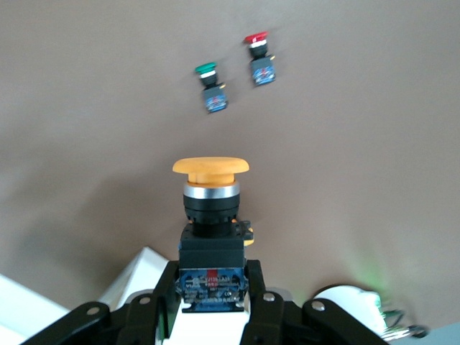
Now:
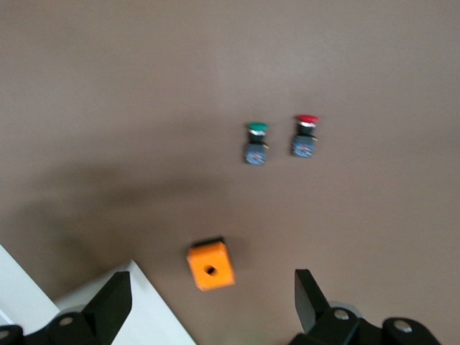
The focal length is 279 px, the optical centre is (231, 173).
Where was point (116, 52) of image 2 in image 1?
[35, 45]
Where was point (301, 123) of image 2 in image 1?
[252, 45]
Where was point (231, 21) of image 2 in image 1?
out of view
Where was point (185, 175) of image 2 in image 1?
[157, 148]
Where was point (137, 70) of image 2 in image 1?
[64, 56]
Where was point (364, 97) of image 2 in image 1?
out of view
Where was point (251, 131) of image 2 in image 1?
[201, 76]
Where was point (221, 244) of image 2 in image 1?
hidden
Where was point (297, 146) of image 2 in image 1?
[257, 74]
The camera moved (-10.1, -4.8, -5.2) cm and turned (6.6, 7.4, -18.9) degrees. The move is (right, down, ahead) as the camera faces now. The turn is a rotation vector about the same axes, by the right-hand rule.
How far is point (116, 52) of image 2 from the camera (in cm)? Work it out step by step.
In image 1: (35, 45)
Lens distortion: small
With the camera's turn undone = (35, 45) rotated by (-6.6, -7.4, 18.9) degrees = (42, 9)
Parallax in x = 42 - 116 = -74 px
Pixels from centre = 42 - 231 = -189 px
Depth = (focal length · move right - pixels from centre · move ahead) / parallax = (279 · (-10.1) - (-189) · (-5.2)) / (-74) = (-2817.9 - 982.8) / (-74) = -3800.7 / (-74) = 51.4 cm
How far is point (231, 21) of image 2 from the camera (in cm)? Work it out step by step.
In image 1: out of view, so can't triangulate
Depth ≈ 49.3 cm
